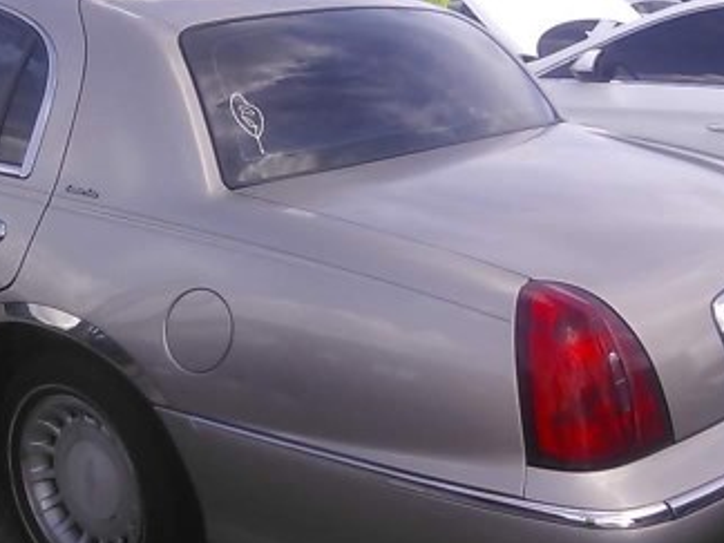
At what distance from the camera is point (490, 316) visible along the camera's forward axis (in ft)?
7.58

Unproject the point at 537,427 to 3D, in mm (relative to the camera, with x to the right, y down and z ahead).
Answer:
(327, 295, 2277)

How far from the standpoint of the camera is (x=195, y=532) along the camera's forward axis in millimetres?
2750

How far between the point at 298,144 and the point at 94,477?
98 centimetres

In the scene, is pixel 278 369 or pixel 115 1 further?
pixel 115 1

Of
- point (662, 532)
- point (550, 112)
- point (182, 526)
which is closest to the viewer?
point (662, 532)

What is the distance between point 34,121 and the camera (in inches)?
120

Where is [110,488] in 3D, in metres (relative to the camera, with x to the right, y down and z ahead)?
(-0.62, 0.54, 2.90)

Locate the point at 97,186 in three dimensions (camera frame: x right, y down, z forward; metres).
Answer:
(-0.64, -0.21, 2.85)

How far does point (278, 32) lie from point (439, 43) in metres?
0.63

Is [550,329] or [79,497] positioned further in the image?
[79,497]

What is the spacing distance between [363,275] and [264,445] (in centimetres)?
42

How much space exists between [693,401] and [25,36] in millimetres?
1947

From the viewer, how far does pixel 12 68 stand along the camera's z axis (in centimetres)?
319

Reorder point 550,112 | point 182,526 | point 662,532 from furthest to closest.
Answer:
point 550,112, point 182,526, point 662,532

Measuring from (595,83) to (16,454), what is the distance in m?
3.94

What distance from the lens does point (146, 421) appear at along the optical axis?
106 inches

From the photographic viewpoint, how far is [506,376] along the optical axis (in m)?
2.28

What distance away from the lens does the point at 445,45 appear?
3.69 meters

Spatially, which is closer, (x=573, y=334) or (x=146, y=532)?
(x=573, y=334)

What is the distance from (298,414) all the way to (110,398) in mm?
544

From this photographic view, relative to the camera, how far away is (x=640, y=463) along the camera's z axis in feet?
7.64

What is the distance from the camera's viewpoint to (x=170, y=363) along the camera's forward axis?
258cm
